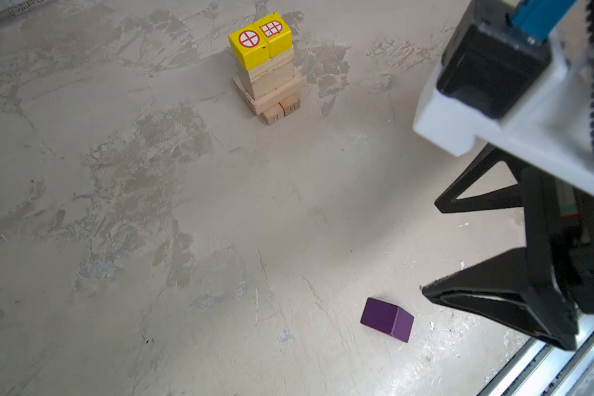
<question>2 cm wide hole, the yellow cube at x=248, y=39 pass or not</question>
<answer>No</answer>
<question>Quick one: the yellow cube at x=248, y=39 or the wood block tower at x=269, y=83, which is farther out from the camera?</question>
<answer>The wood block tower</answer>
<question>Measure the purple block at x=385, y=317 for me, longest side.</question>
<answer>Around 5.5 cm</answer>
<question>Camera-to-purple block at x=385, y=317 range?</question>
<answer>Around 29.2 cm</answer>
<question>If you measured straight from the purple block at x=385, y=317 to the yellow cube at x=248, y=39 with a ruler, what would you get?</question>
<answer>Around 30.4 cm</answer>
